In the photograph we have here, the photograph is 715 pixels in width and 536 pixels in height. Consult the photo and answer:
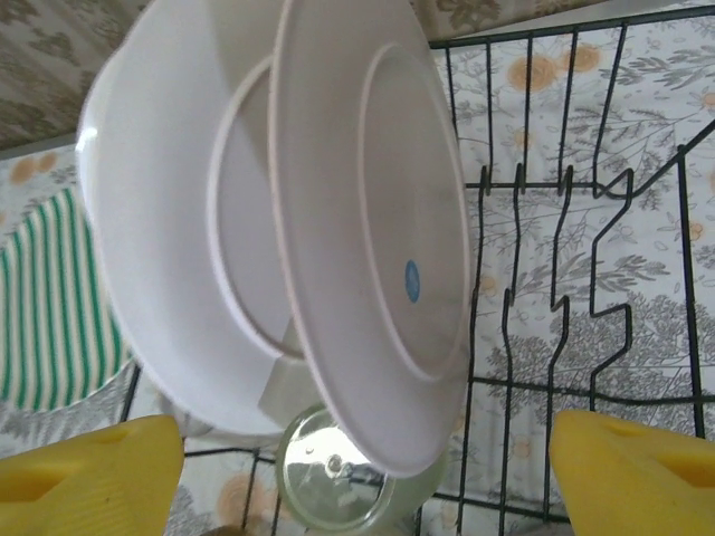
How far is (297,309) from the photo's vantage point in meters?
0.124

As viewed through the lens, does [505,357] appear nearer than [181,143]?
No

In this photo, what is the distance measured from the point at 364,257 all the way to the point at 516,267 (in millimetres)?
216

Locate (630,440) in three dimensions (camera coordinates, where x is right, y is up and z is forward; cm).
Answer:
(4.7, -3.0, 7.5)

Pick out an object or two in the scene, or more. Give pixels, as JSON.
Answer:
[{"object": "glass", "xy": [330, 487]}]

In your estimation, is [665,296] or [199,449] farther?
[199,449]

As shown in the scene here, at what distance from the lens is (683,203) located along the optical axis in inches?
10.14

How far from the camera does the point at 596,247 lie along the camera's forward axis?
0.323 metres

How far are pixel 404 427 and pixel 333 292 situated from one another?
7.8cm

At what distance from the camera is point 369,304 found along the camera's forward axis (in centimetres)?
15.6

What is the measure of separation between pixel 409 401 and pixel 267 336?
0.075m

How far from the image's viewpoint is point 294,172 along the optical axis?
127 mm

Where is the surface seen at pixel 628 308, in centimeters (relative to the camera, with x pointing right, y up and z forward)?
(18.7, -2.9, 30.1)

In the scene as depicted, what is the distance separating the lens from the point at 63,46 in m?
0.454

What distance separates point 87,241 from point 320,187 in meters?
0.451

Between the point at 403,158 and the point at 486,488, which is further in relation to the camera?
the point at 486,488

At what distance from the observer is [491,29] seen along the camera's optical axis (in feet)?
1.417

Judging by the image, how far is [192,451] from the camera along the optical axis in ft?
1.203
